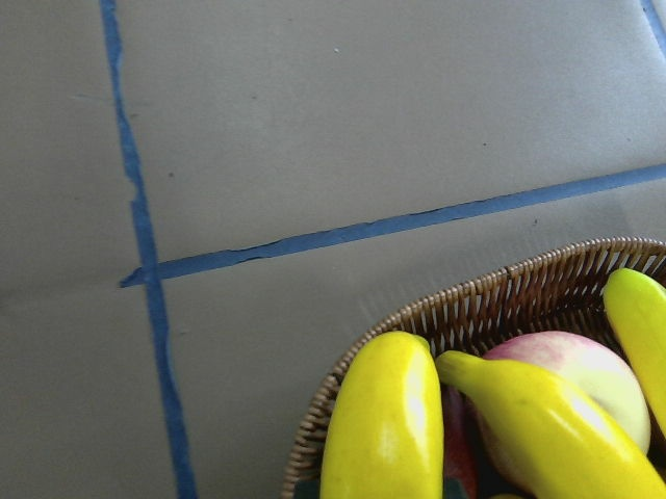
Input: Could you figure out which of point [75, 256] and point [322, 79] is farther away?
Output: As for point [75, 256] and point [322, 79], the farther away is point [322, 79].
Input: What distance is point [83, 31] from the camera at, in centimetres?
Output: Point [83, 31] appears at a camera distance of 30.7 cm.
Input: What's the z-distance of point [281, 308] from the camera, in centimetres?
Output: From the lens, point [281, 308] is about 28.1 cm away.
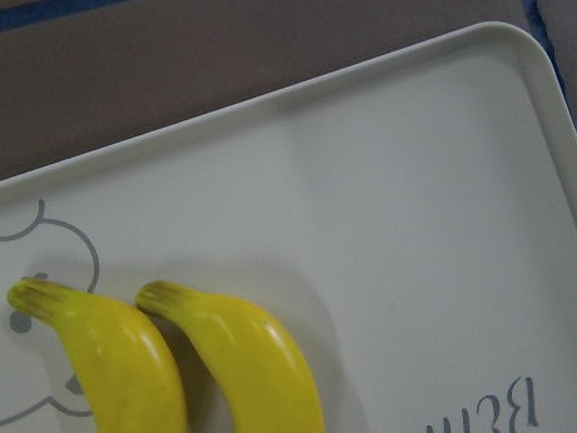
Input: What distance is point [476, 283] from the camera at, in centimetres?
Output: Point [476, 283] appears at a camera distance of 30.6 cm.
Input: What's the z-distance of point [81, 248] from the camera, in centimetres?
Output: From the lens, point [81, 248] is about 26.7 cm away.
